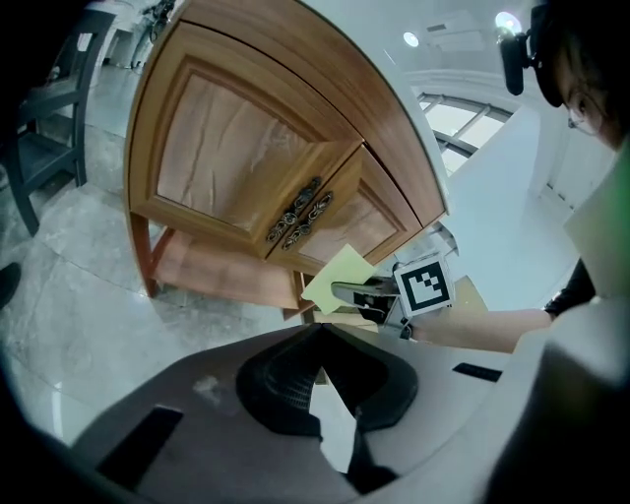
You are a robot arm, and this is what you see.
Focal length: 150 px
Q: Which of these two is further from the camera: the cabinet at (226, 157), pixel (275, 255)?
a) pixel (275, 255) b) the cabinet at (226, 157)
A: a) pixel (275, 255)
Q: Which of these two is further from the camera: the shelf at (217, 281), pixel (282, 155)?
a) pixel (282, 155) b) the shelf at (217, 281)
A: b) the shelf at (217, 281)
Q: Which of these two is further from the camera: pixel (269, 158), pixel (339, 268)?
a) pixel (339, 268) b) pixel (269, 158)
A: a) pixel (339, 268)
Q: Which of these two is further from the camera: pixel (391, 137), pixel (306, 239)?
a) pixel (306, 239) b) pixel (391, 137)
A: a) pixel (306, 239)
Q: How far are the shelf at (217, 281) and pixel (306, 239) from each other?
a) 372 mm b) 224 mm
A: a) 372 mm
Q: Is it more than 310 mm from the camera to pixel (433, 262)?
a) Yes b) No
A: b) No
